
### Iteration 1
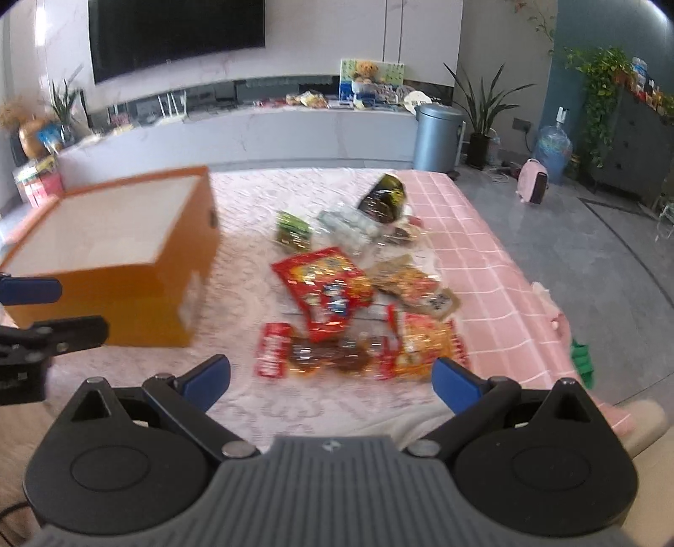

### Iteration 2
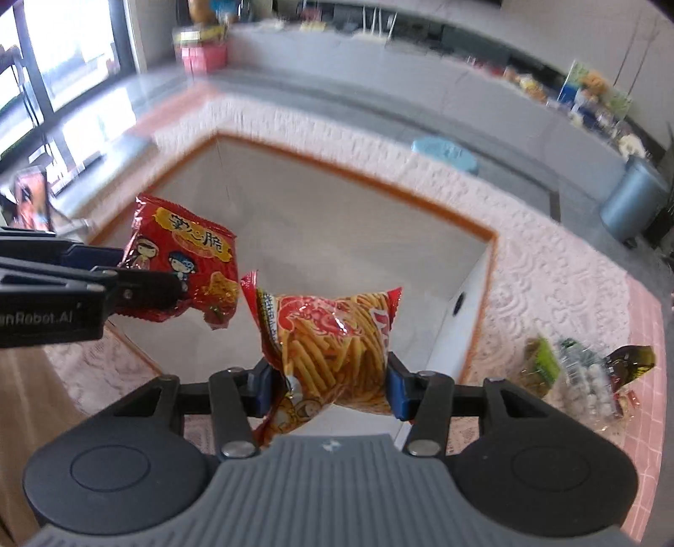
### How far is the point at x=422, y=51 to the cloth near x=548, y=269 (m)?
1.446 m

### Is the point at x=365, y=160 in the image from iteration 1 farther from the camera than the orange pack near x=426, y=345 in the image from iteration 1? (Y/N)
Y

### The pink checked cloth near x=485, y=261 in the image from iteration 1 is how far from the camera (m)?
0.426 m

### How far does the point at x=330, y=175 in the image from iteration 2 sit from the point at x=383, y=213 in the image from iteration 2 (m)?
0.059 m

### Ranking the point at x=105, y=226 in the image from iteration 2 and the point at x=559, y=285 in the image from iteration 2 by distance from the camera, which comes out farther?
the point at x=559, y=285 in the image from iteration 2

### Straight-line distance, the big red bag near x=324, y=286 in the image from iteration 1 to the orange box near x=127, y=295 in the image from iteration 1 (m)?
0.201 m

